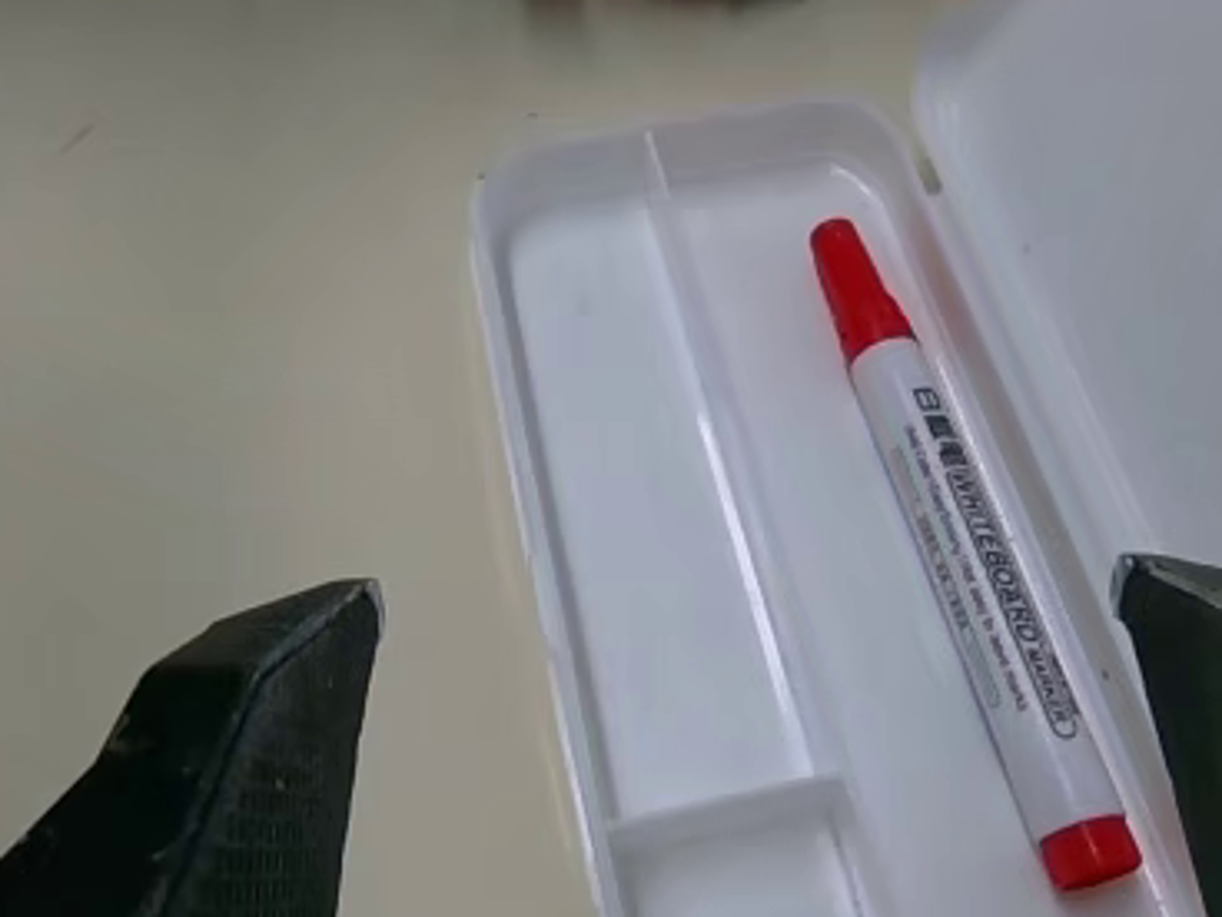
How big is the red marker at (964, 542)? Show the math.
Physical size ≈ 12.8 cm
Endpoints: (835, 219), (1100, 882)
Size in the image = sqrt((1100 - 835)^2 + (882 - 219)^2) = 714 px
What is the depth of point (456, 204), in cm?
27.0
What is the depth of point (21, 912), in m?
0.062
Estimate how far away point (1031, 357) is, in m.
0.235
